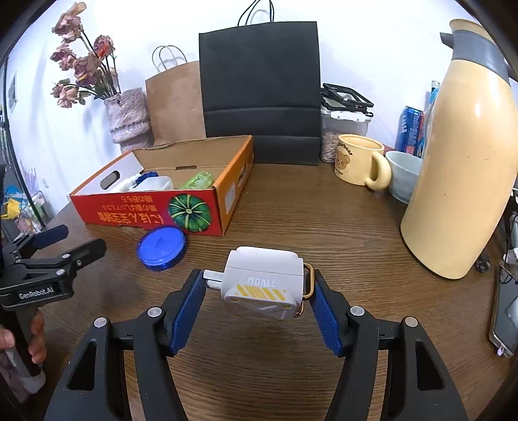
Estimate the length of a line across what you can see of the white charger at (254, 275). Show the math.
True size ≈ 3.6 cm
Endpoints: (251, 311), (258, 247)
Size in the image = √((258 - 251)² + (311 - 247)²) = 64 px
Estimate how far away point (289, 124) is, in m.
0.370
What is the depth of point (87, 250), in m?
0.122
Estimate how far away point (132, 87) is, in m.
0.443
